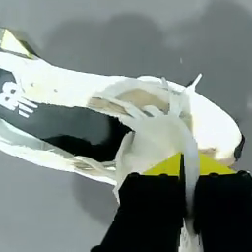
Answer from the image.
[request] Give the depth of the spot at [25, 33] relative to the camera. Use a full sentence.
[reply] In camera coordinates, the spot at [25, 33] has a depth of 222 mm.
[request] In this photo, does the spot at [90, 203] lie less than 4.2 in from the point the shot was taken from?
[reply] No
